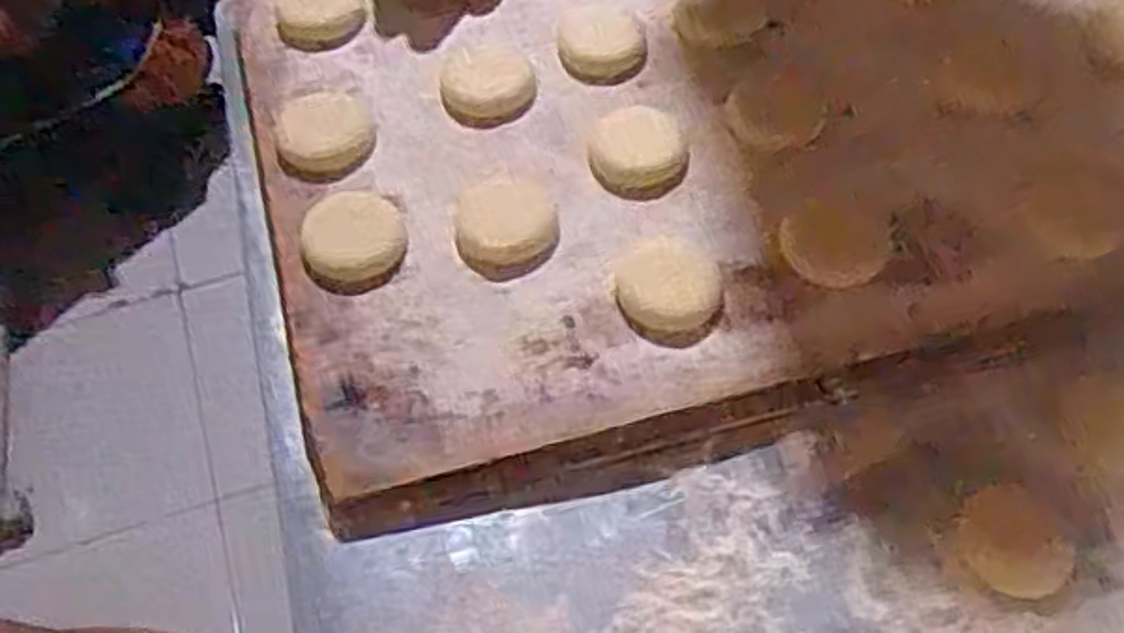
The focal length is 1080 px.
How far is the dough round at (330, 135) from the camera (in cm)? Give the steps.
Edges: (274, 134), (376, 134)
True span ≈ 6.4 cm
Span in pixels = 376 − 274 = 102 px
Distance = focal length × true span ÷ span in pixels = 1080 × 6.4 ÷ 102 = 67.8 cm
